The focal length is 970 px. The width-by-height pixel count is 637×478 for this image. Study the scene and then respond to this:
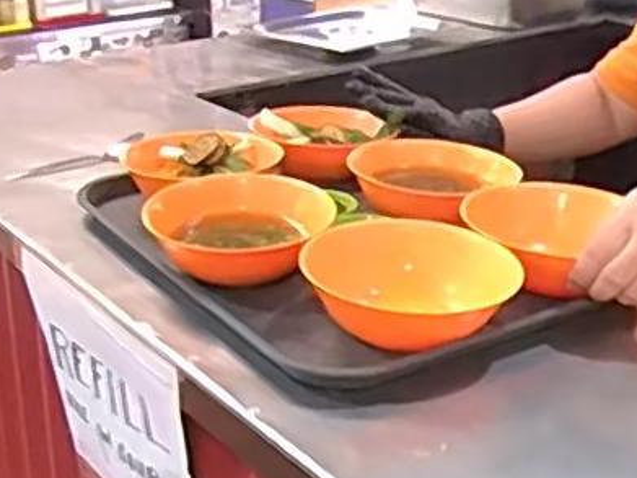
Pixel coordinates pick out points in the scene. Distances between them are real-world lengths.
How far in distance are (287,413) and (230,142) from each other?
379 mm

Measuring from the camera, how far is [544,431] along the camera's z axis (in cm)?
61.5

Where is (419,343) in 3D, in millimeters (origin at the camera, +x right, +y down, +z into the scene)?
(69, 71, 671)

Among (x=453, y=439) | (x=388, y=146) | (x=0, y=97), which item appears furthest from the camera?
(x=0, y=97)

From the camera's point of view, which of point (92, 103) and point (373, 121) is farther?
point (92, 103)

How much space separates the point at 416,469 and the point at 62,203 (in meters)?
0.51

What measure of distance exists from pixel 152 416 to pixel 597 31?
137.5 cm

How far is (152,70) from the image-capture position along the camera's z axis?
4.849ft

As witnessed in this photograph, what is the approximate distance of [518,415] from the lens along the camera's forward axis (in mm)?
631

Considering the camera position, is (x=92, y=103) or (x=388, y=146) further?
(x=92, y=103)

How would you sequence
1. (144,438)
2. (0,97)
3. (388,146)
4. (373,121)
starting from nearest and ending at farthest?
(144,438)
(388,146)
(373,121)
(0,97)

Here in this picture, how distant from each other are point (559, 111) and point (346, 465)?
68.1 cm

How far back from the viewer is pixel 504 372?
67.8cm

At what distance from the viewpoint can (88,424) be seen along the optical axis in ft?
2.79

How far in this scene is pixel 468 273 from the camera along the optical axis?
734 millimetres

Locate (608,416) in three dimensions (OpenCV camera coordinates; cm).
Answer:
(18.3, 11.2, 63.0)

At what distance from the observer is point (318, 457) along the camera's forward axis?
1.894 feet

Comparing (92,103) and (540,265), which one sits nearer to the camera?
(540,265)

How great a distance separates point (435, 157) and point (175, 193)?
26.3 centimetres

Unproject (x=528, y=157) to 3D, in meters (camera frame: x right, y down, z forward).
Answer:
(0.243, -0.095, 1.144)

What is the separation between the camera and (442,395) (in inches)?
25.52

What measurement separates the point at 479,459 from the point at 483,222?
27.2cm

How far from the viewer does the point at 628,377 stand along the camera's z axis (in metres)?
0.68
